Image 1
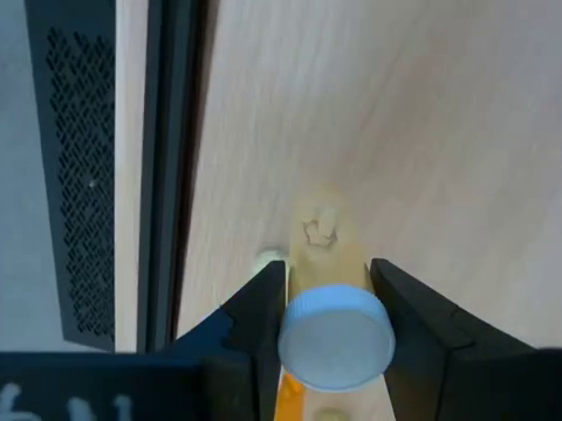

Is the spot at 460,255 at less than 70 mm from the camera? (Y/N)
N
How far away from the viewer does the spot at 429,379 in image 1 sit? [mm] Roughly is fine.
about 69 mm
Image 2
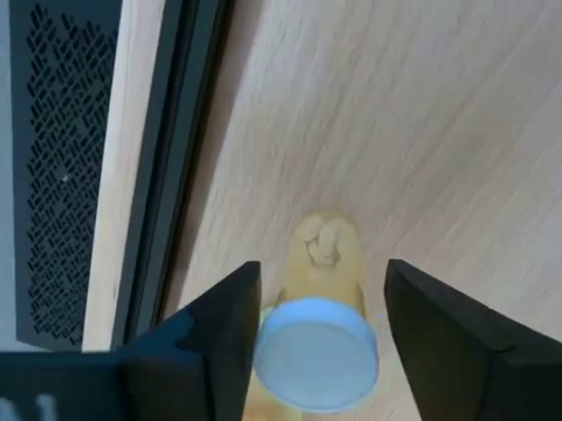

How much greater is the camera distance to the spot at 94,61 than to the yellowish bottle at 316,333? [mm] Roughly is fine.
about 366 mm
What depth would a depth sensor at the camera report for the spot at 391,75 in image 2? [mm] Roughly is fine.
about 113 mm
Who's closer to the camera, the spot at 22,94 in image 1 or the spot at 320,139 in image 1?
the spot at 320,139 in image 1
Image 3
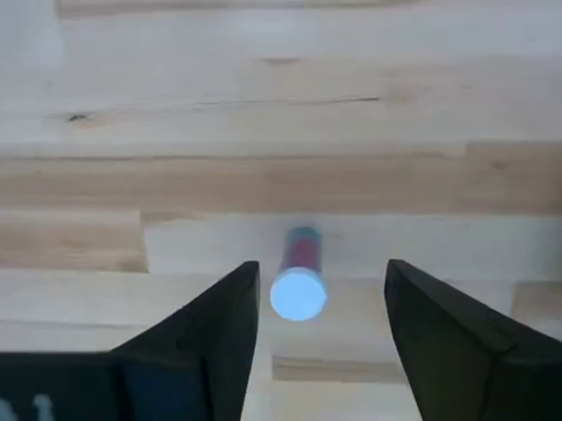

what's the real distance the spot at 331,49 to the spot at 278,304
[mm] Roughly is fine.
about 137 mm
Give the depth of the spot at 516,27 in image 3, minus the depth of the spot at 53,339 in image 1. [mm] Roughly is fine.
-1302 mm
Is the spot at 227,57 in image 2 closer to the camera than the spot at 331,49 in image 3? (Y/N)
Y
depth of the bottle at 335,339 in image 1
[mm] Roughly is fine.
about 77 mm
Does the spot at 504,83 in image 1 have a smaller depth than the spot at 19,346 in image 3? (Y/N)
Y
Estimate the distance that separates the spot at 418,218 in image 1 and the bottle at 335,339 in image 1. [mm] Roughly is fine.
about 94 mm
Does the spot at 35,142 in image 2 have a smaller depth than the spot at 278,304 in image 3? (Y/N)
N
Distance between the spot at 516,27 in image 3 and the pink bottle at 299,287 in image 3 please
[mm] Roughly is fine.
about 173 mm
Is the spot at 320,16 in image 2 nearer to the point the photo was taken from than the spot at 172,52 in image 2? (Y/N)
Y
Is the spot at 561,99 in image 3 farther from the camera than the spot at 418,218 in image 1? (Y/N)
Y
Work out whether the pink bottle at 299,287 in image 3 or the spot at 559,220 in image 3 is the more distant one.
the spot at 559,220 in image 3
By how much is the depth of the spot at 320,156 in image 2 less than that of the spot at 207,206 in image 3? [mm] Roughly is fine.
115 mm
